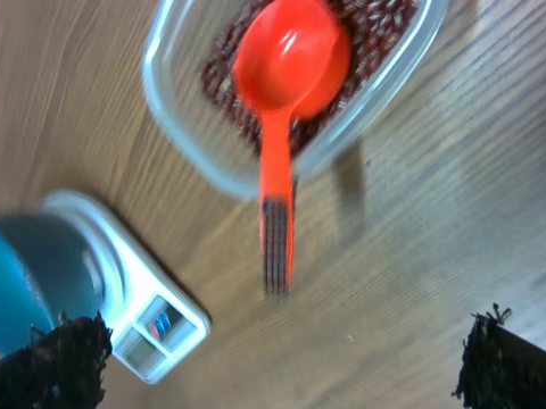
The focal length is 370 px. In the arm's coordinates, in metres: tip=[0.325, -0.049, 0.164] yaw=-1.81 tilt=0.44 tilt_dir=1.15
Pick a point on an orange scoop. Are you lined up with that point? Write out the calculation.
Orange scoop: at (291, 61)
Going straight down, the gripper lands at: (402, 175)
Offset right in the image: about -0.059 m
Offset up in the image: about 0.069 m
Image right, in the arm's axes = (cos(yaw), sin(yaw)) = (cos(-1.81), sin(-1.81)) = (-0.237, -0.972)
Image up, in the arm's axes = (-sin(yaw), cos(yaw)) = (0.972, -0.237)
Move = offset right * image right + offset up * image up = -0.059 * (-0.237, -0.972) + 0.069 * (0.972, -0.237) = (0.081, 0.041) m
New position = tip + move = (0.325, -0.049) + (0.081, 0.041) = (0.406, -0.008) m
Distance to move = sqrt(0.081^2 + 0.041^2) = 0.091 m
Lined up (within 0.02 m)? 0.091 >= 0.02, so no
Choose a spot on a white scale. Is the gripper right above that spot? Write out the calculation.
White scale: at (158, 323)
Going straight down, the gripper lands at: (402, 175)
Offset right in the image: about -0.220 m
Offset up in the image: about -0.179 m
Image right, in the arm's axes = (cos(yaw), sin(yaw)) = (cos(-1.81), sin(-1.81)) = (-0.237, -0.972)
Image up, in the arm's axes = (-sin(yaw), cos(yaw)) = (0.972, -0.237)
Move = offset right * image right + offset up * image up = -0.220 * (-0.237, -0.972) + (-0.179) * (0.972, -0.237) = (-0.122, 0.256) m
New position = tip + move = (0.325, -0.049) + (-0.122, 0.256) = (0.203, 0.207) m
Distance to move = sqrt((-0.122)^2 + 0.256^2) = 0.284 m
Lined up (within 0.02 m)? 0.284 >= 0.02, so no
